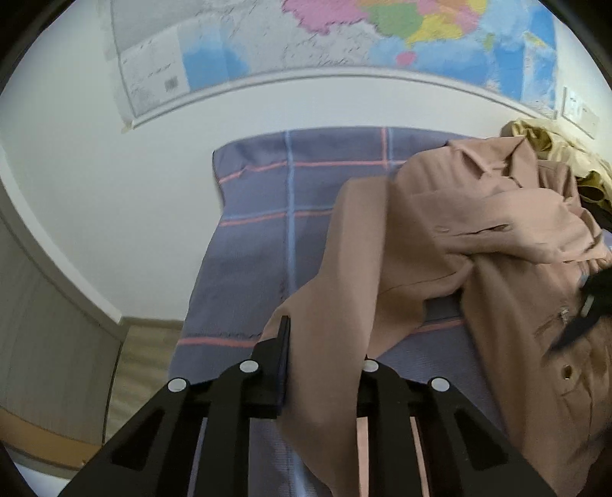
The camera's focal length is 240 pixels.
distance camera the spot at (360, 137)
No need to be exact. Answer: 35 centimetres
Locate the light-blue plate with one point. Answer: Not found
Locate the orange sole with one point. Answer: Not in this picture
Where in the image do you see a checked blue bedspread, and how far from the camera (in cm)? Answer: (260, 245), 24 centimetres
